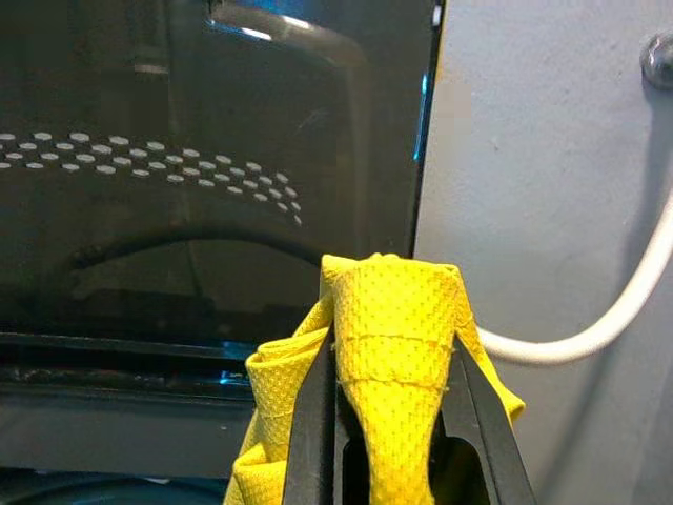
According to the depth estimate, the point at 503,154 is 16 inches from the camera.
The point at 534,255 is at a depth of 17 inches.
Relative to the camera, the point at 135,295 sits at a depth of 11 inches.
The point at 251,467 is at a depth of 4 inches.
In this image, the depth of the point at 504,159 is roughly 16 inches.
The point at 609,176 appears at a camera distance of 17 inches.
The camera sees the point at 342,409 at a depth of 3 inches.
